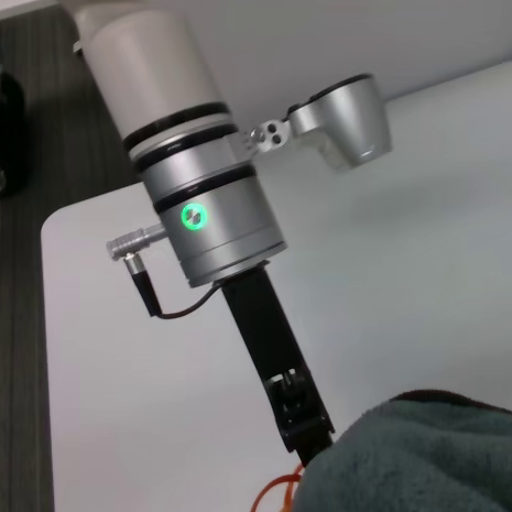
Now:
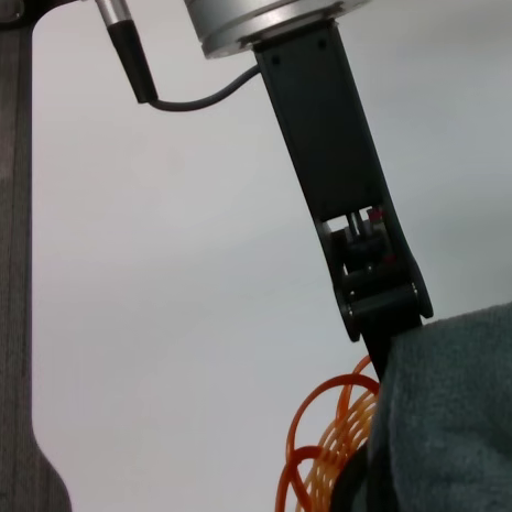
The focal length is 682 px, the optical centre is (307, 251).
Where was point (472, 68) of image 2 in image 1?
[383, 241]
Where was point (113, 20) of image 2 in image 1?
[135, 271]
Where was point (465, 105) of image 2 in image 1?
[379, 269]
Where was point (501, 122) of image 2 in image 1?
[407, 280]
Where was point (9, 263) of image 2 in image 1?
out of view
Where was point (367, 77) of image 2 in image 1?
[305, 252]
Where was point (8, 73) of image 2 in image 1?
out of view
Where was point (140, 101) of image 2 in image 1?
[151, 314]
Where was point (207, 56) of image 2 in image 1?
[192, 287]
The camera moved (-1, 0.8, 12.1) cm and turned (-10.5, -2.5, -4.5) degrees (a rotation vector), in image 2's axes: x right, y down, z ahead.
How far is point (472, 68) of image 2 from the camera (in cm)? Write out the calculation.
Match in image 1: (383, 241)
Lens distortion: small
With the camera's turn undone = (383, 241) rotated by (10.5, 2.5, 4.5) degrees = (421, 121)
Disparity in y = 121 − 68 = 53 px
Pixels from centre = 121 − 251 = -130 px
Depth = (focal length × move down − pixels from centre × move ahead) / disparity = (682 × 0.8 − (-130) × 12.1) / 53 = (545.6 − (-1573)) / 53 = 2118.6 / 53 = 40.0 cm
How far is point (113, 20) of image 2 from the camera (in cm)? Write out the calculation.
Match in image 1: (135, 271)
Lens distortion: small
With the camera's turn undone = (135, 271) rotated by (10.5, 2.5, 4.5) degrees = (168, 133)
Disparity in y = 133 − 20 = 113 px
Pixels from centre = 133 − 251 = -118 px
Depth = (focal length × move down − pixels from centre × move ahead) / disparity = (682 × 0.8 − (-118) × 12.1) / 113 = (545.6 − (-1427.8)) / 113 = 1973.4 / 113 = 17.5 cm
